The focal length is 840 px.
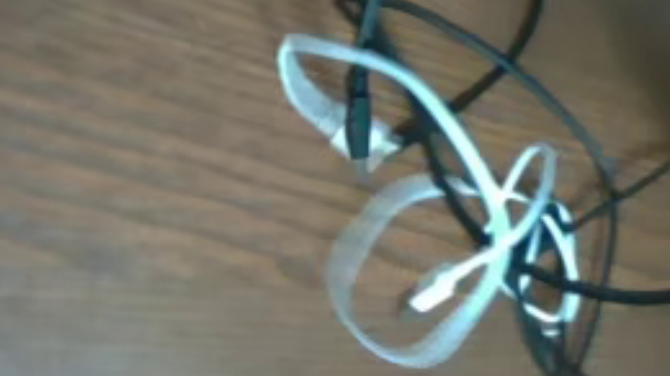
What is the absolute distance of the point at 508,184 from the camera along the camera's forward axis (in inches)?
16.53

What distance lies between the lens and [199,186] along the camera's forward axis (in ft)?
1.166

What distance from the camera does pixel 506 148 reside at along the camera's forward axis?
42.0 centimetres

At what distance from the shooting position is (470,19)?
0.412m

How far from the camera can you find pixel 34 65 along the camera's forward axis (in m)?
0.332

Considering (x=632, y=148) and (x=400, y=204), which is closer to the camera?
(x=400, y=204)

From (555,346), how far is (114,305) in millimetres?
219

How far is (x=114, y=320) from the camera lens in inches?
13.45

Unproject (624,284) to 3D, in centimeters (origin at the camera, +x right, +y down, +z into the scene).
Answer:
(16.3, 5.5, 45.3)

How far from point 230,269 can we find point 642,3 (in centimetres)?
28.0

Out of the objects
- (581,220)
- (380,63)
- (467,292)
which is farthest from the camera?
(581,220)

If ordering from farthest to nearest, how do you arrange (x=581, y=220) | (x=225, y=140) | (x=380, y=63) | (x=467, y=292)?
(x=581, y=220)
(x=467, y=292)
(x=380, y=63)
(x=225, y=140)

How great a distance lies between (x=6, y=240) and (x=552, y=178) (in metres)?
0.251

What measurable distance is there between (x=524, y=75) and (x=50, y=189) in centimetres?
22.4

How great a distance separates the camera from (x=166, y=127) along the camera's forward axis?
35.0 cm

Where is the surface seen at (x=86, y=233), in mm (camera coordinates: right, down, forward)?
(-89, 16, 337)

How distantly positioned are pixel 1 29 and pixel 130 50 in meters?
0.043

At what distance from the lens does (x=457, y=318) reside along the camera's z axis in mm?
406

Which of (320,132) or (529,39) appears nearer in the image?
(320,132)

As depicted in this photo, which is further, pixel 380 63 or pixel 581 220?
pixel 581 220

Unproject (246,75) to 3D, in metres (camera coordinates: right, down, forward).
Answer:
(-0.035, -0.047, 0.363)

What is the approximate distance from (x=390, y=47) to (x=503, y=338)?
6.12 inches

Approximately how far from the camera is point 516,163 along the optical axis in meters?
0.422
